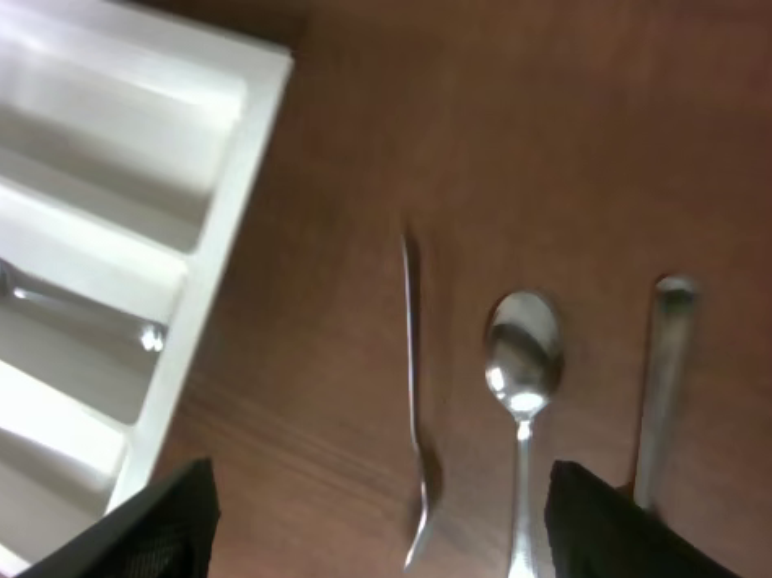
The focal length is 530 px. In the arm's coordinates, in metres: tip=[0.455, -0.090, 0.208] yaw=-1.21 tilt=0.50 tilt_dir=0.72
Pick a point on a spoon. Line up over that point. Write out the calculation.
Spoon: pixel (523, 336)
Going straight down, the gripper lands at: (449, 365)
Gap right in the picture ≈ 0.042 m
Gap up in the picture ≈ 0.017 m
Picture right, in the arm's axes = (cos(yaw), sin(yaw)) = (cos(-1.21), sin(-1.21)) = (0.353, -0.936)
Picture up, in the arm's axes = (-sin(yaw), cos(yaw)) = (0.936, 0.353)
Move = gap right × picture right + gap up × picture up = 0.042 × (0.353, -0.936) + 0.017 × (0.936, 0.353) = (0.031, -0.033) m
New position = tip + move = (0.455, -0.090) + (0.031, -0.033) = (0.486, -0.123) m
Length of the move = √(0.031² + (-0.033)²) = 0.045 m
Lined up before the move (within 0.02 m)? 0.045 ≥ 0.02, so no
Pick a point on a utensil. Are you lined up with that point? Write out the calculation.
Utensil: pixel (676, 287)
Going straight down, the gripper lands at: (449, 365)
Gap right in the picture ≈ 0.121 m
Gap up in the picture ≈ 0.044 m
Picture right, in the arm's axes = (cos(yaw), sin(yaw)) = (cos(-1.21), sin(-1.21)) = (0.353, -0.936)
Picture up, in the arm's axes = (-sin(yaw), cos(yaw)) = (0.936, 0.353)
Move = gap right × picture right + gap up × picture up = 0.121 × (0.353, -0.936) + 0.044 × (0.936, 0.353) = (0.084, -0.098) m
New position = tip + move = (0.455, -0.090) + (0.084, -0.098) = (0.539, -0.188) m
Length of the move = √(0.084² + (-0.098)²) = 0.129 m
Lined up (within 0.02 m)? 0.129 ≥ 0.02, so no
